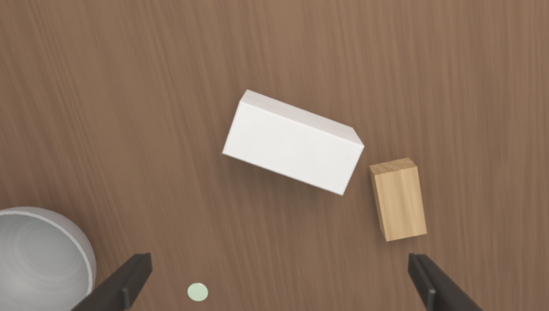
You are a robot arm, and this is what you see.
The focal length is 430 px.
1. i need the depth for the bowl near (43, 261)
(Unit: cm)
42.4 cm.
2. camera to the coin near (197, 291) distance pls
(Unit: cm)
43.1 cm.
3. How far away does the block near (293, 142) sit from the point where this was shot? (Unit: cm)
32.0 cm.
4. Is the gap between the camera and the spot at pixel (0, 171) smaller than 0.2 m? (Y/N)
N.
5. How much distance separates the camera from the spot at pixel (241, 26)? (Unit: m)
0.357 m.
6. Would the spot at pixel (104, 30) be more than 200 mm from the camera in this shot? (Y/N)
Y.
